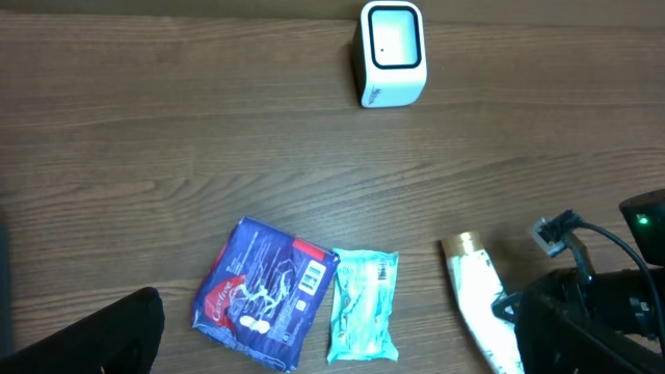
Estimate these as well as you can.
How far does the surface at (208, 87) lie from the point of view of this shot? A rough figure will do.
Looks like 47 centimeters.
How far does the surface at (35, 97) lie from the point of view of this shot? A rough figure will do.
Looks like 42 centimeters.
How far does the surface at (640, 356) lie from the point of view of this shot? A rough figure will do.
Looks like 6 centimeters.
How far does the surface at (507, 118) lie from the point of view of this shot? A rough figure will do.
Looks like 54 centimeters.
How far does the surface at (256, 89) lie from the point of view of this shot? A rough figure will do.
Looks like 48 centimeters.
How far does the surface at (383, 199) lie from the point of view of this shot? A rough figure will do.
Looks like 46 centimeters.
